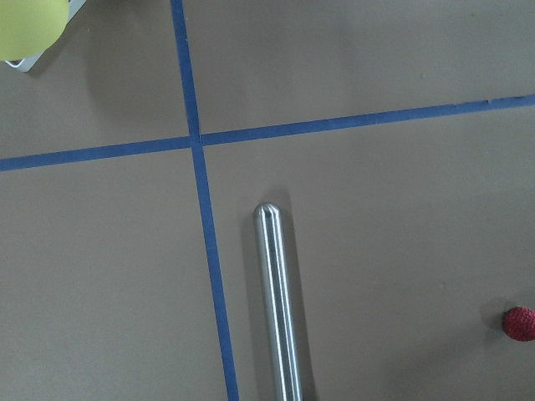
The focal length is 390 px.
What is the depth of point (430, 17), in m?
0.342
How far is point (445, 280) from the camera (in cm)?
35.9
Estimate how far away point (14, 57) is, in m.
0.236
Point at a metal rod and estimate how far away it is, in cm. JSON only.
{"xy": [268, 220], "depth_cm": 33.1}
